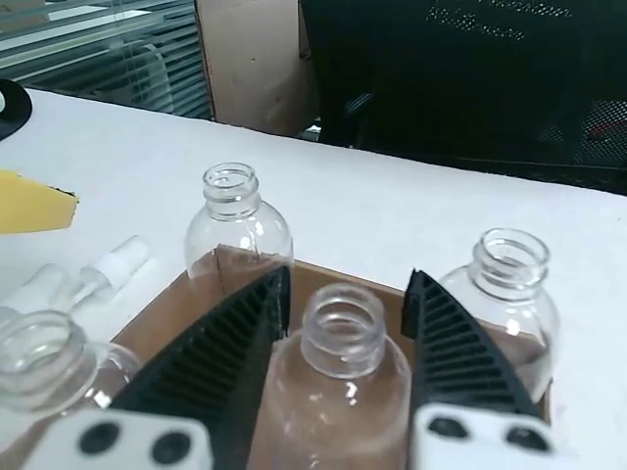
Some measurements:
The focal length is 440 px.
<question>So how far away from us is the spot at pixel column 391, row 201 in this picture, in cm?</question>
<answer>37.4</answer>
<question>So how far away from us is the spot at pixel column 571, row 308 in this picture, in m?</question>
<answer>0.273</answer>
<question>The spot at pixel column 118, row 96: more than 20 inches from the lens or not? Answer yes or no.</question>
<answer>Yes.</answer>
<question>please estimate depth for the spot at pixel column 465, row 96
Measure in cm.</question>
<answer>45.7</answer>
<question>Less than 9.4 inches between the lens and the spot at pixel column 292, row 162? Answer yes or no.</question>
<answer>No.</answer>
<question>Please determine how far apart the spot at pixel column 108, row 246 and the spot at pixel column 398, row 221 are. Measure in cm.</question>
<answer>21.5</answer>
